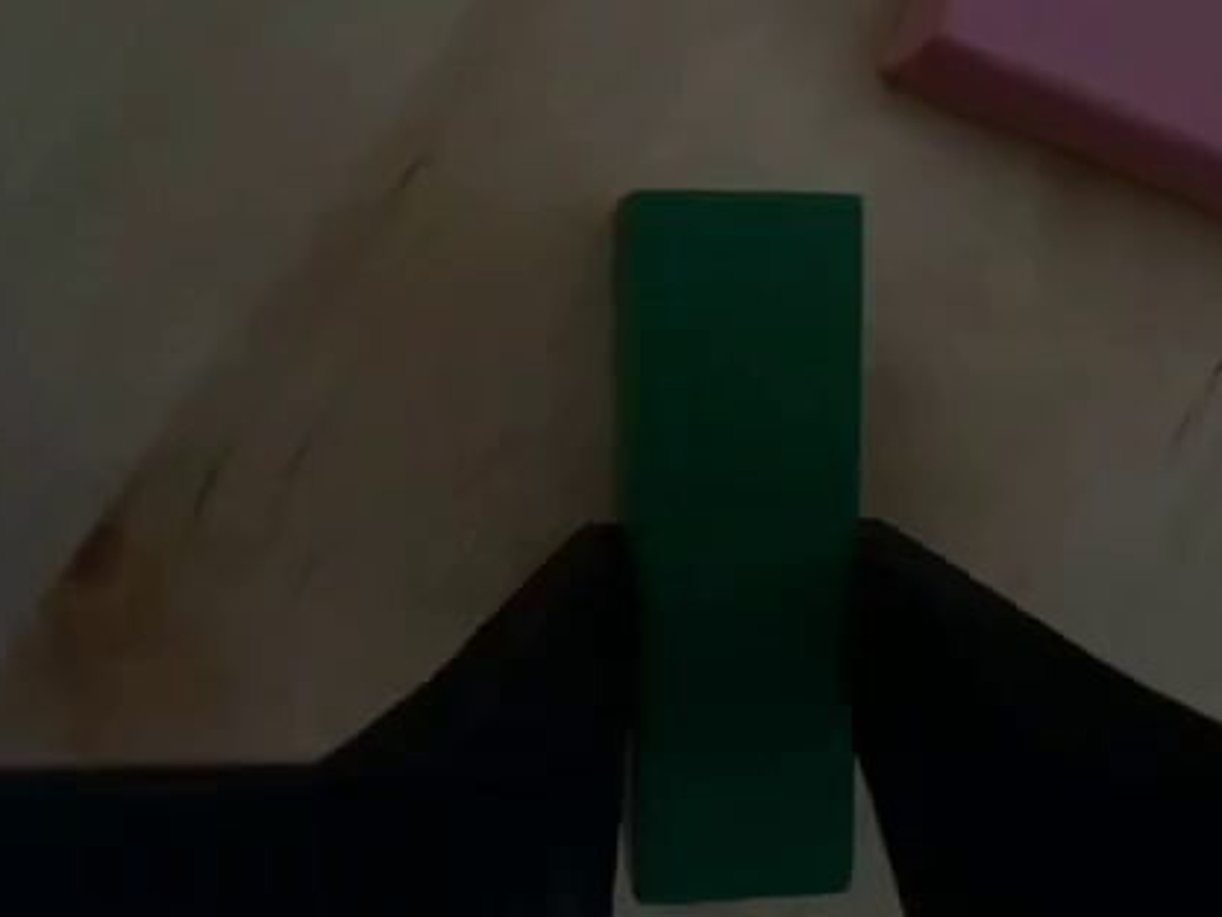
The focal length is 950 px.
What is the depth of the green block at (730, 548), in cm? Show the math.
Real size ≈ 2.1 cm
Edge pixels: (633, 548), (850, 548)
Apparent size = 850 - 633 = 217 px
Depth = focal length * real size / apparent size = 950 * 2.1 / 217 = 9.2 cm
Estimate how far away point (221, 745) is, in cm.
10.3
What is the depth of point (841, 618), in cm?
9.2
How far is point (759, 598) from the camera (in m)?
0.090
